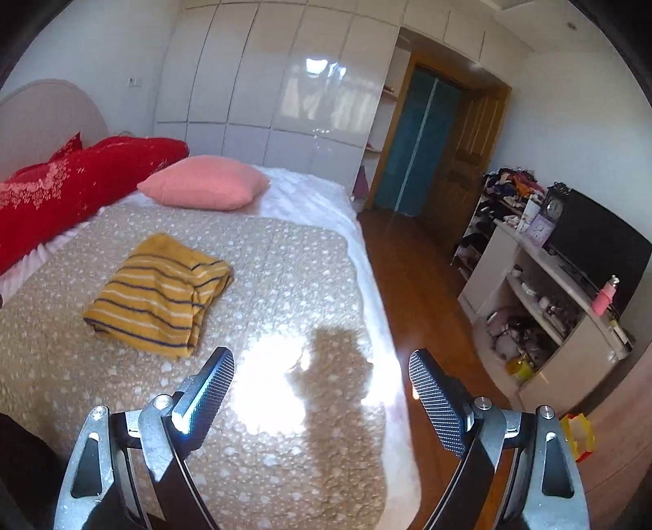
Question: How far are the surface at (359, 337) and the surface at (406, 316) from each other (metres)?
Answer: 1.09 m

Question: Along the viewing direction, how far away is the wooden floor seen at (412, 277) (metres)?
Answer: 1.85 m

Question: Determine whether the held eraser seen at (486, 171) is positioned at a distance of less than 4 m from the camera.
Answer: held eraser not visible

